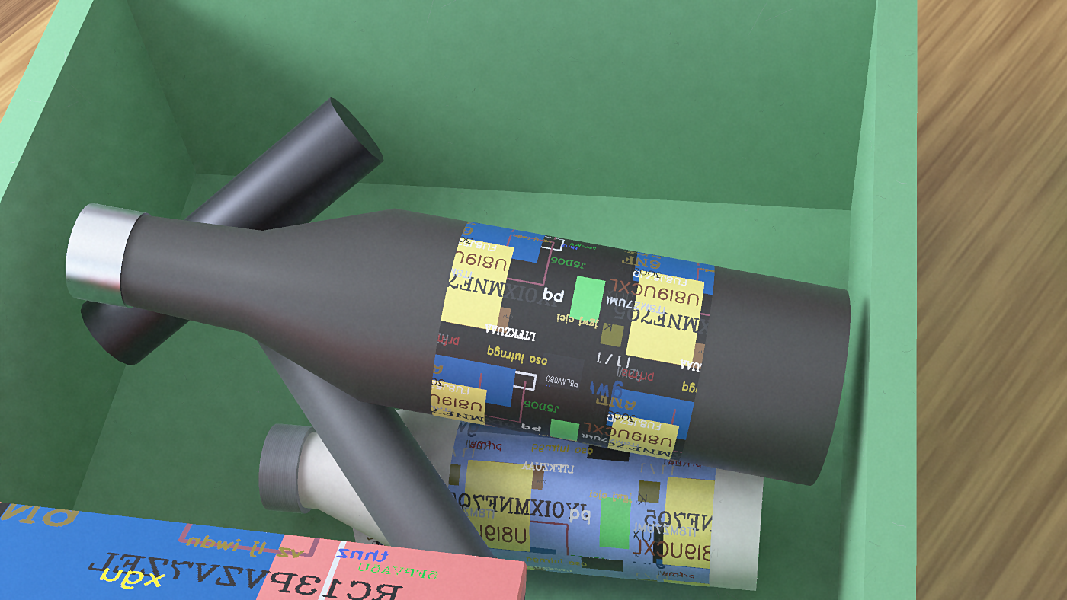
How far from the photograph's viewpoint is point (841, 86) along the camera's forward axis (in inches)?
21.63

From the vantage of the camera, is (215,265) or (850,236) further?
(850,236)

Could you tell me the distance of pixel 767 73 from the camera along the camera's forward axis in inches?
21.64

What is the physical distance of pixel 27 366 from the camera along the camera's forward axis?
51.2cm

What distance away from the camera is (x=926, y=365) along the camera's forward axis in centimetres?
56.2

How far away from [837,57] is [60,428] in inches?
12.05

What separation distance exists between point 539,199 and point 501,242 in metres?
0.179

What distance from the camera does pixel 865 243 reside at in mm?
482

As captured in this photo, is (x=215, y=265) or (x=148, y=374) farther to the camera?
(x=148, y=374)

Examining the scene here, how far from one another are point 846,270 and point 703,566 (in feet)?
0.517

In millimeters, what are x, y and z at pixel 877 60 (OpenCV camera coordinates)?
(111, -77, 490)

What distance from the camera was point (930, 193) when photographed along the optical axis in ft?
2.003

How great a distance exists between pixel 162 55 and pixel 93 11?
0.165 feet

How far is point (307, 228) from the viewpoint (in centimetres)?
45.5

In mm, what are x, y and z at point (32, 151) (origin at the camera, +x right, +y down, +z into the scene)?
(-167, -49, 505)

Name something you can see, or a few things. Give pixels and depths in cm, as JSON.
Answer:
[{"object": "bottle", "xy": [551, 501], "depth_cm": 48.2}]

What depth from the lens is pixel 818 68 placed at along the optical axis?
54.4 cm

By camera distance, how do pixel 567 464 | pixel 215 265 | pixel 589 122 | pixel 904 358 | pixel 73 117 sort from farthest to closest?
pixel 589 122, pixel 73 117, pixel 567 464, pixel 215 265, pixel 904 358
